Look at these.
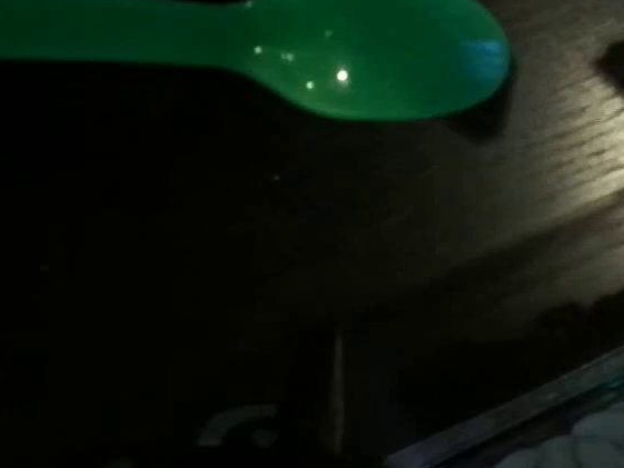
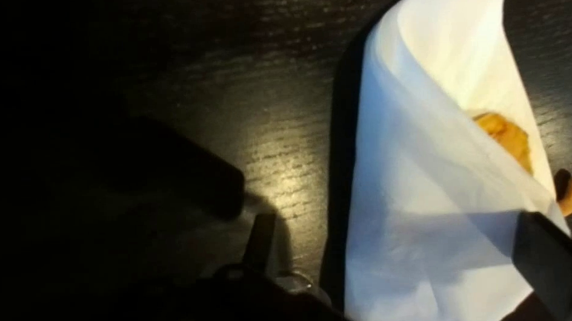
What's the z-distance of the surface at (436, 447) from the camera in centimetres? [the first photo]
23.5 cm.
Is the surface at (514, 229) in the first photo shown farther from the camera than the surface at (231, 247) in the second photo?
Yes.
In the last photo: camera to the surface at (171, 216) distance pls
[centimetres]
15.8 cm.
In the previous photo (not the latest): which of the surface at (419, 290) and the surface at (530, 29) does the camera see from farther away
The surface at (419, 290).
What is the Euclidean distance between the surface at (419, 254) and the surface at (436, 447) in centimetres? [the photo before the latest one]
6.6 cm.
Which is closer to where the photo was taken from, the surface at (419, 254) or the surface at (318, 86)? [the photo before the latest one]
The surface at (318, 86).
